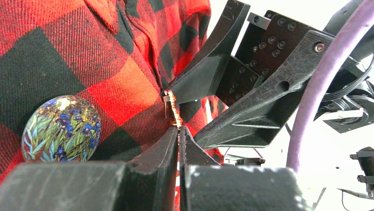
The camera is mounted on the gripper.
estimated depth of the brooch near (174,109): 0.17m
